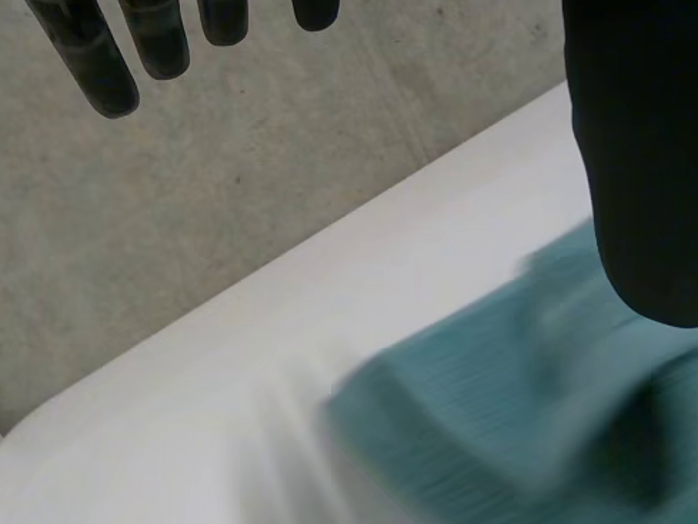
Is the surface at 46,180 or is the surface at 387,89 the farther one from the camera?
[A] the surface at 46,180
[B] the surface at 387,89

[B] the surface at 387,89

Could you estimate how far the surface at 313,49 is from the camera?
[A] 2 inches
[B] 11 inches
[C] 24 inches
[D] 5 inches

[C] 24 inches

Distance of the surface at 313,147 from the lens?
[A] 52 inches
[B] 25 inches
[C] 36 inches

[B] 25 inches

